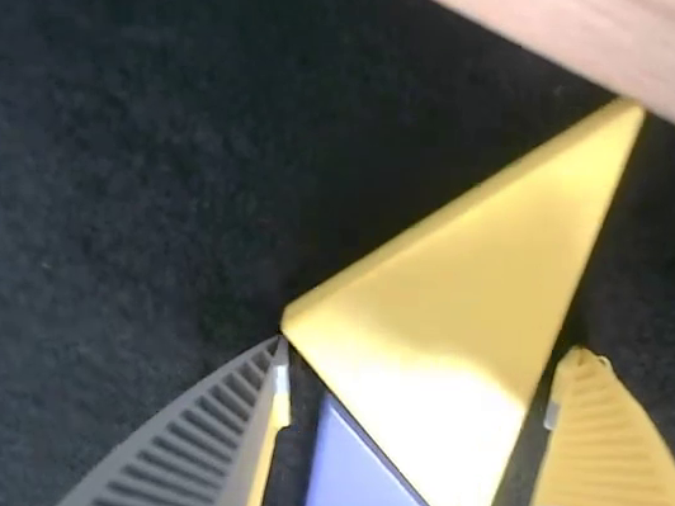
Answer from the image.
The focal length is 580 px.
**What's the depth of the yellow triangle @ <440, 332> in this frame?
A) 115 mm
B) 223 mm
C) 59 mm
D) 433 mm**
A)

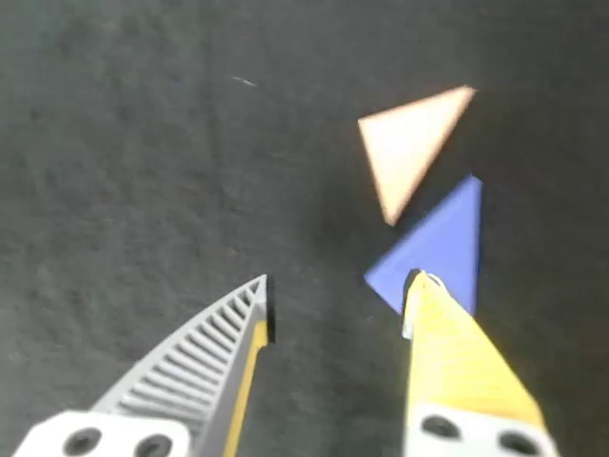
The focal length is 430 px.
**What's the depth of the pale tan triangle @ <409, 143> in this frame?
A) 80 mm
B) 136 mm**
B)

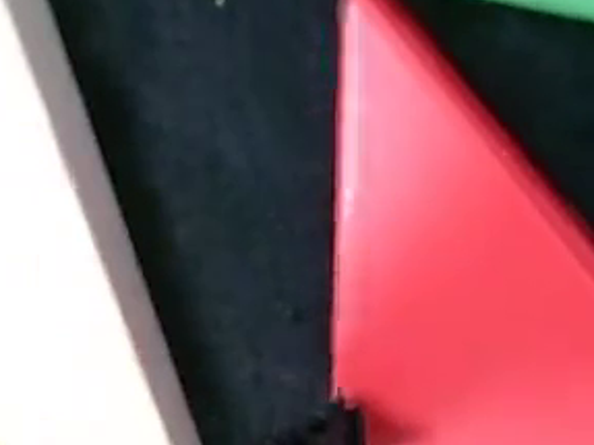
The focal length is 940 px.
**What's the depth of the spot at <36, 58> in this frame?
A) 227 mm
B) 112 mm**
B)

